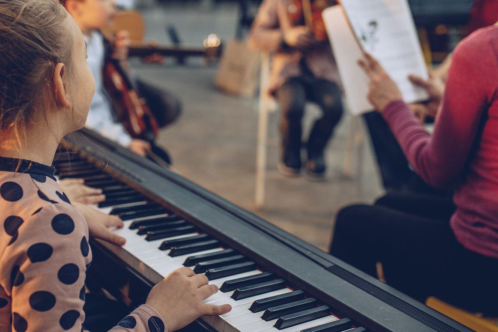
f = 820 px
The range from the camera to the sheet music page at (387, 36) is 1.80 m.
